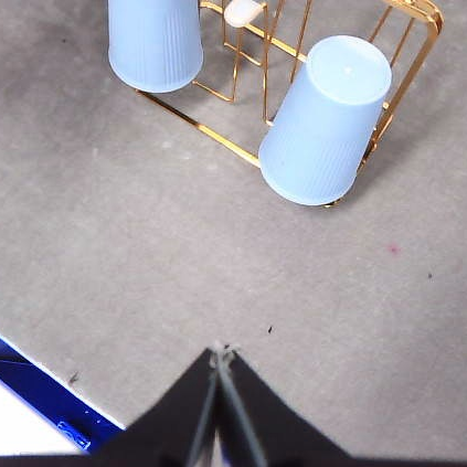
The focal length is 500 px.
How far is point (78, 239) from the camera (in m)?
0.43
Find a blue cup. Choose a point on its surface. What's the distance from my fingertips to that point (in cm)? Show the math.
Where the fingertips would meet: pixel (223, 359), depth ≈ 13.4 cm
Blue cup: pixel (311, 149), depth ≈ 35.4 cm
Ahead = object depth - fingertip depth = 35.4 - 13.4 = 22.0 cm
Right of the fingertips ≈ 6.2 cm
Down from the fingertips ≈ -10.7 cm
Total distance = √(ahead² + right² + down²) = √(22.0² + 6.2² + (-10.7)²) = 25.2 cm
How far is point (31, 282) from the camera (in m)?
0.41
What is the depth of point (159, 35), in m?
0.38
